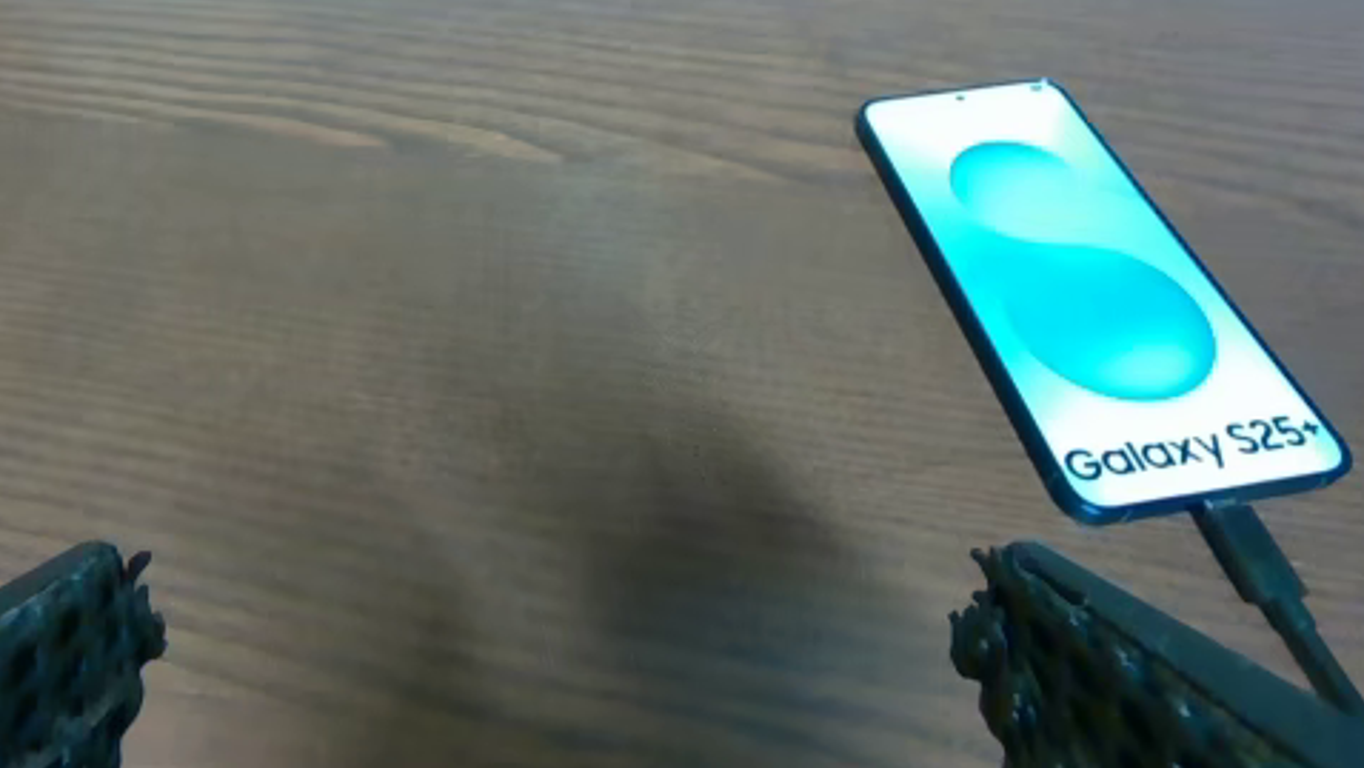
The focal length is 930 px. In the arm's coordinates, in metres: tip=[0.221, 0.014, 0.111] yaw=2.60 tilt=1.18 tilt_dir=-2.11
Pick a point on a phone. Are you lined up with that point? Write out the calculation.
Phone: pixel (1162, 415)
Where the gripper would land if lowered straight down: below the picture
Offset right in the picture ≈ 0.160 m
Offset up in the picture ≈ 0.094 m
Picture right, in the arm's axes = (cos(yaw), sin(yaw)) = (cos(2.60), sin(2.60)) = (-0.857, 0.516)
Picture up, in the arm's axes = (-sin(yaw), cos(yaw)) = (-0.516, -0.857)
Move = offset right * picture right + offset up * picture up = 0.160 * (-0.857, 0.516) + 0.094 * (-0.516, -0.857) = (-0.186, 0.002) m
Goal = tip + move = (0.221, 0.014) + (-0.186, 0.002) = (0.035, 0.016) m
Length of the move = sqrt((-0.186)^2 + 0.002^2) = 0.186 m
Lined up (within 0.02 m)? 0.186 >= 0.02, so no
